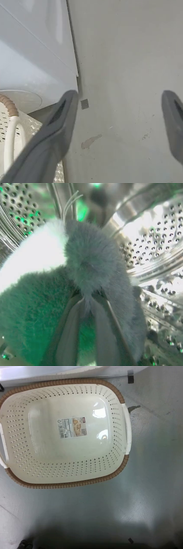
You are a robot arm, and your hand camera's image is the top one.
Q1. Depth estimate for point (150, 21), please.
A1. about 45.1 cm

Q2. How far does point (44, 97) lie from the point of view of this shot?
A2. about 40.2 cm

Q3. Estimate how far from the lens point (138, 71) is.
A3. about 41.8 cm

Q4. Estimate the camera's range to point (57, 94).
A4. about 40.3 cm

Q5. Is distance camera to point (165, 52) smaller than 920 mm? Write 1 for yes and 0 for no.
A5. 1

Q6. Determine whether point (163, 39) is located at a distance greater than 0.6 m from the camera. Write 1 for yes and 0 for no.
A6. 0

